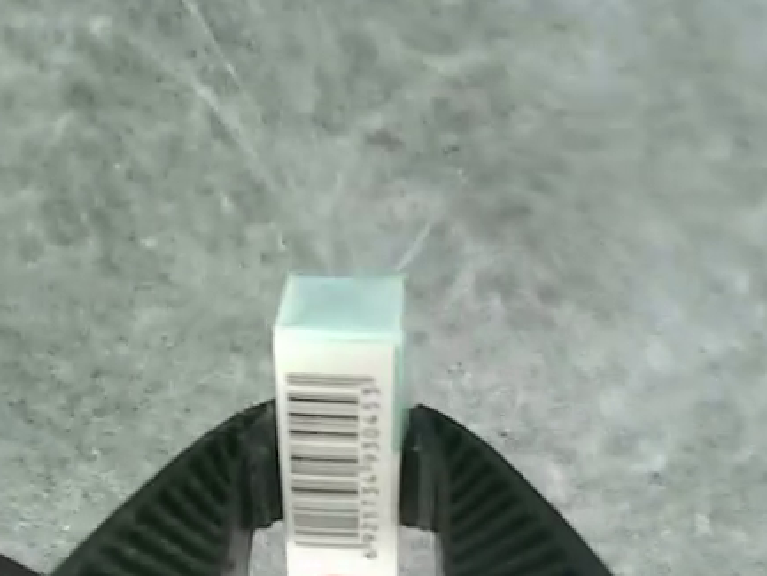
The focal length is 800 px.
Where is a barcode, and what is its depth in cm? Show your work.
Position in the image: (323, 403)
Edges: (289, 459), (360, 462)
Size in the image = sqrt((360 - 289)**2 + (462 - 459)**2) = 71 px
True size ~ 1.1 cm
Depth = focal length * true size / size in the image = 800 * 1.1 / 71 = 12.4 cm
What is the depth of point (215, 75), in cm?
15.4
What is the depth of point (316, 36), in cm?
15.0
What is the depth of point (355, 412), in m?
0.116
